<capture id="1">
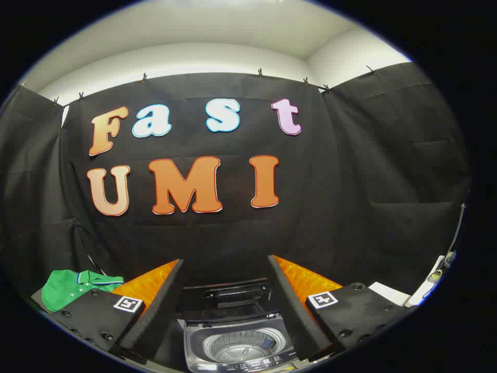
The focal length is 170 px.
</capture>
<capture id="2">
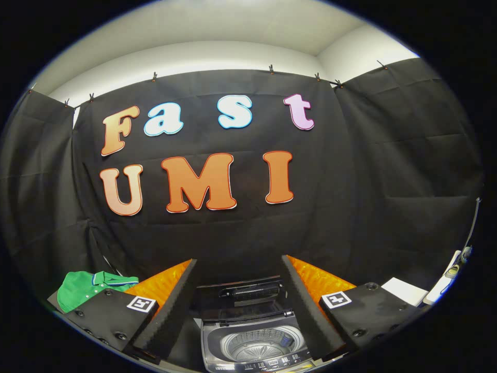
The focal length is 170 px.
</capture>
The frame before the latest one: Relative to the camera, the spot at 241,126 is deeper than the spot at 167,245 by 5.4 inches.
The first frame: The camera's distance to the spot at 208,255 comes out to 34.7 inches.
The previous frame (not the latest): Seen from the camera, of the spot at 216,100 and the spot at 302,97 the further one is the spot at 302,97.
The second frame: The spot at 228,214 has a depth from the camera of 35.4 inches.
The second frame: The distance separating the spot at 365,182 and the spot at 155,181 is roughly 54.7 inches.
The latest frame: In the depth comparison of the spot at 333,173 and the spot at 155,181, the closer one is the spot at 155,181.
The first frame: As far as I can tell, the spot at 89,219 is 30.3 inches from the camera.
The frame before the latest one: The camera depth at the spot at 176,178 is 33.8 inches.
